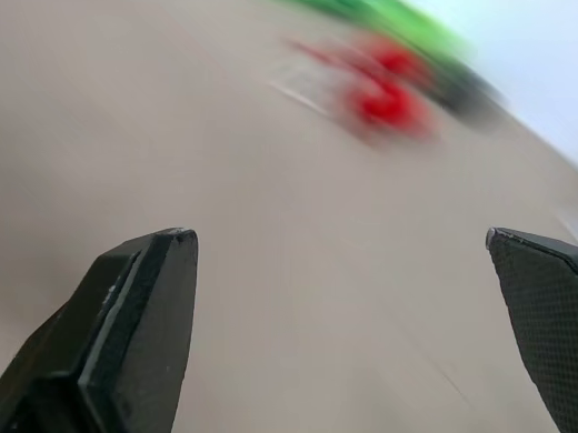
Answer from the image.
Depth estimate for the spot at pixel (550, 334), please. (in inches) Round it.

3 in.

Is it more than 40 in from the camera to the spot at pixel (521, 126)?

Nope.

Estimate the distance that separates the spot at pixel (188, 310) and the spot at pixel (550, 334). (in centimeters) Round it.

7 cm.

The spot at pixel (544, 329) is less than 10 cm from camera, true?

Yep.

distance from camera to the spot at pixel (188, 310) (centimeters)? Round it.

9 cm.

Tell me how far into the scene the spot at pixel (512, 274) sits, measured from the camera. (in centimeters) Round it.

9 cm.

